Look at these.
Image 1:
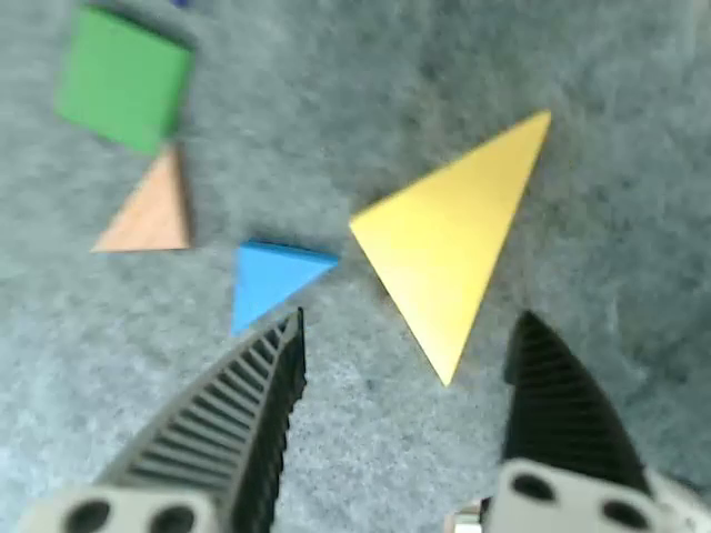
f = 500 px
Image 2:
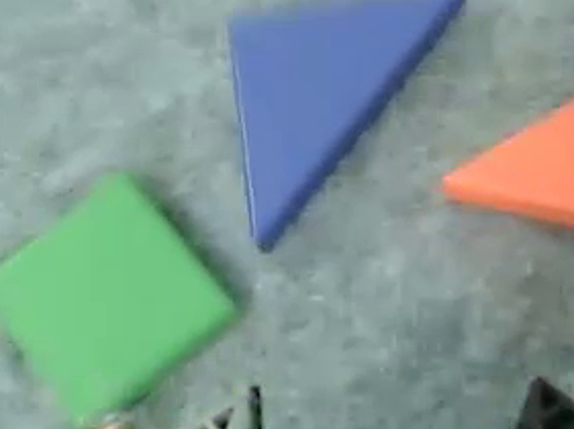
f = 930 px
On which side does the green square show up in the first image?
left

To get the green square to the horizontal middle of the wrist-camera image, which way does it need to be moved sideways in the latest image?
right

